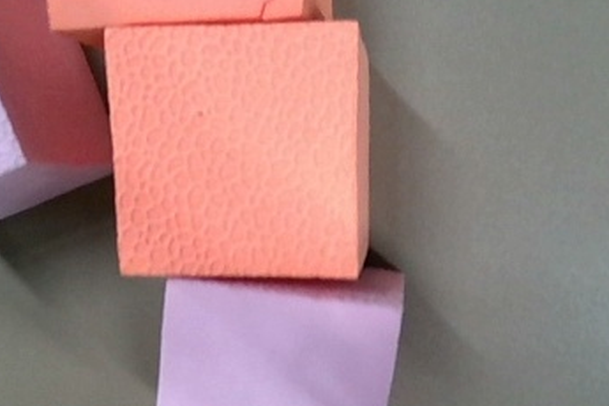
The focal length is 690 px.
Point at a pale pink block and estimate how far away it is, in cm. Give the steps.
Pixel: (276, 403)
Endpoints: (158, 379), (386, 404)
Size in pixels = sqrt((386 - 158)^2 + (404 - 379)^2) = 229 px
Physical size: about 5.9 cm
Depth = focal length * physical size / size in pixels = 690 * 5.9 / 229 = 17.8 cm
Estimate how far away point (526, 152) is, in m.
0.22
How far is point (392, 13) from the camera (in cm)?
21.2
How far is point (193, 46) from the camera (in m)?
0.16
